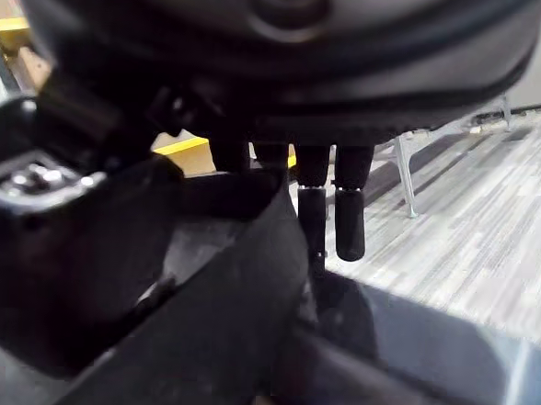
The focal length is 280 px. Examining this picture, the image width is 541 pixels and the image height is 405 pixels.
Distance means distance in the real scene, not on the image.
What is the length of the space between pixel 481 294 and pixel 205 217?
36.75 inches

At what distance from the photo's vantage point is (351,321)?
8.7 cm

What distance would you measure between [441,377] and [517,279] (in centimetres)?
96.8

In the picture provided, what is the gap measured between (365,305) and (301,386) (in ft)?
0.12

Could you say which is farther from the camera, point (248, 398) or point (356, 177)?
point (356, 177)

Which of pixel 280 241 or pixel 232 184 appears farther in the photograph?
pixel 232 184

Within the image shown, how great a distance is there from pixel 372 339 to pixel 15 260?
0.09 metres

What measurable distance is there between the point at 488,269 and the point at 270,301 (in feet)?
3.37

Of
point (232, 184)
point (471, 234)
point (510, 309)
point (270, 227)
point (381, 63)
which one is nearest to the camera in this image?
point (381, 63)

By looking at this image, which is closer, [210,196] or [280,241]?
[280,241]

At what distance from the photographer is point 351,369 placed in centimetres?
7.3

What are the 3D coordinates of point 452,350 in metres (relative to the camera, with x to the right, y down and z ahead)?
(0.055, 0.045, 0.080)

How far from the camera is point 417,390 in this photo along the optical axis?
67 millimetres

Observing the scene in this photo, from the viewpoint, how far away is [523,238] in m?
0.90

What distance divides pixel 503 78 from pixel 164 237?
0.274 feet

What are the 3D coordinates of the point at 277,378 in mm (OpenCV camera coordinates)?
(2, 49, 74)

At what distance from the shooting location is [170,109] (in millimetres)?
60

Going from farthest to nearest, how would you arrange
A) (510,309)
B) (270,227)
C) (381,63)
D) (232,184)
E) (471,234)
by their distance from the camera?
(471,234)
(510,309)
(232,184)
(270,227)
(381,63)

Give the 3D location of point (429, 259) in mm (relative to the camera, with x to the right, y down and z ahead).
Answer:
(562, 204, 955)

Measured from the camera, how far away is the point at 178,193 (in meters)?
0.07

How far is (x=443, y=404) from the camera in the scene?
2.52 inches

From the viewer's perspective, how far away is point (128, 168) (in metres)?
0.06

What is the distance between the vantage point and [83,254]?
51 millimetres
